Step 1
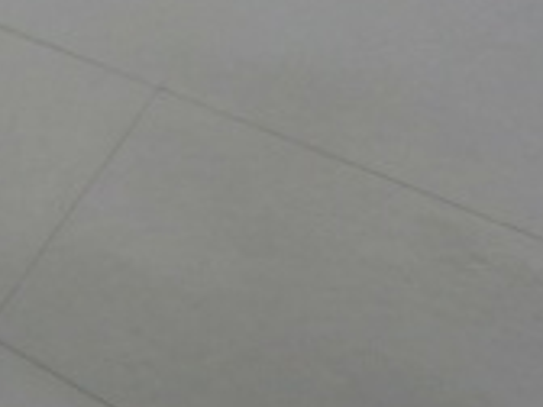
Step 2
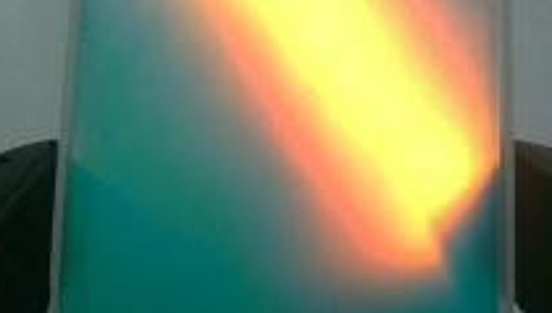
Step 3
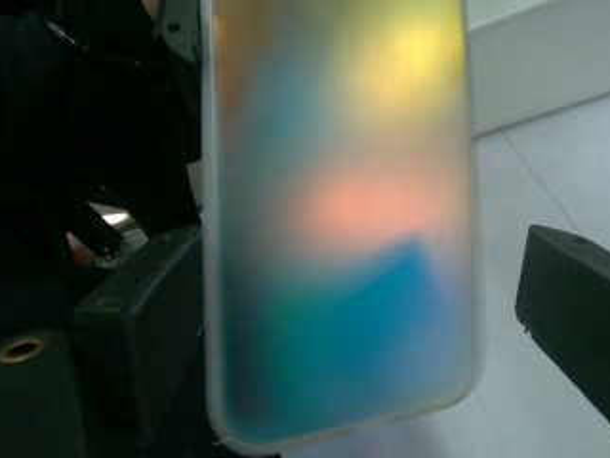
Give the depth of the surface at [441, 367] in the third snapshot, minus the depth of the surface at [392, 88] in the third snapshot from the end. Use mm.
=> -139 mm
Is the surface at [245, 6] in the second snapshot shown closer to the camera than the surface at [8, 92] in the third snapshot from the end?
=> Yes
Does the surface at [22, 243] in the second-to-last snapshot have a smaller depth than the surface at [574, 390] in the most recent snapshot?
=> Yes
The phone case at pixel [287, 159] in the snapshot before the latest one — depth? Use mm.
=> Roughly 84 mm
